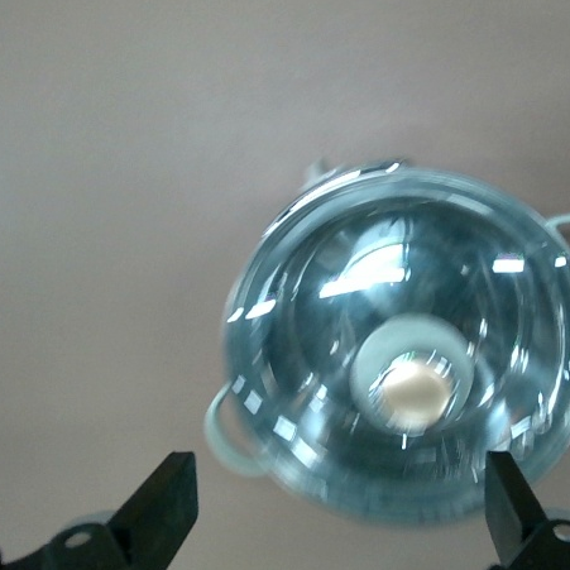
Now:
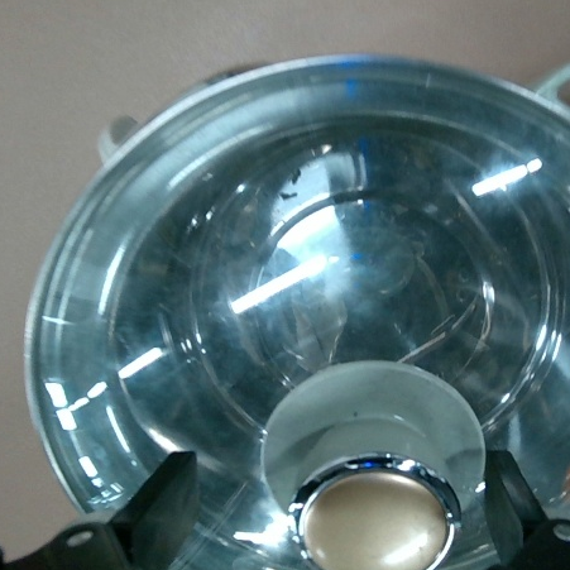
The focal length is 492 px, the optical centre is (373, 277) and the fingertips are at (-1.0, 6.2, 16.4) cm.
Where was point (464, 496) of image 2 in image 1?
[460, 405]
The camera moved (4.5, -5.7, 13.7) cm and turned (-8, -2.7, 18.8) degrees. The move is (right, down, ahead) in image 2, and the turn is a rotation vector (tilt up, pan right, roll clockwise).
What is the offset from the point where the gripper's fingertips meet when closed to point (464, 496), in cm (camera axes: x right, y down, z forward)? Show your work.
In image 1: (460, 405)
Lens distortion: small
With the camera's turn undone = (460, 405) rotated by (8, 2.7, -18.8) degrees = (507, 298)
Shift in y = 298 - 496 = -198 px
Pixels from centre = 298 - 277 = 21 px
Depth = (focal length · move down - pixels from centre · move ahead) / shift = (492 · (-5.7) - 21 · 13.7) / (-198) = (-2804.4 - 287.7) / (-198) = -3092.1 / (-198) = 15.6 cm
Right of the camera = (x - centre x) · depth / focal length = (464 - 373) · 15.6 / 492 = 2.9 cm
Down from the camera = (y - centre y) · depth / focal length = (496 - 277) · 15.6 / 492 = 6.9 cm
From the fingertips = (right, down, depth) - fingertips = (2.9, 6.9, 15.6) - (-1.0, 6.2, 16.4) = (3.9, 0.7, -0.8) cm
If I closed now, would that point be between the fingertips? maybe
